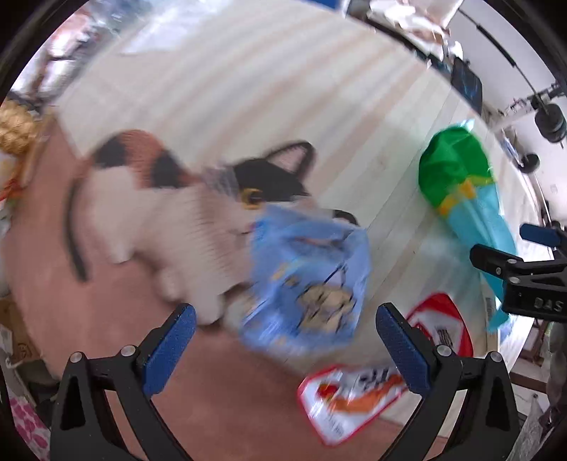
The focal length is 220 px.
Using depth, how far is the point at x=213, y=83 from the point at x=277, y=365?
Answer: 10.6in
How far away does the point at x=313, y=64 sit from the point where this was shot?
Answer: 7.0in
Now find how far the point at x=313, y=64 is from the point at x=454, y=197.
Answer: 7.5in
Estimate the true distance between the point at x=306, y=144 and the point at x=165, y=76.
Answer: 7.5in
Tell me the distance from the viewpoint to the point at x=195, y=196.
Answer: 6.5in
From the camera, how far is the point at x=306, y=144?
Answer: 6.7in
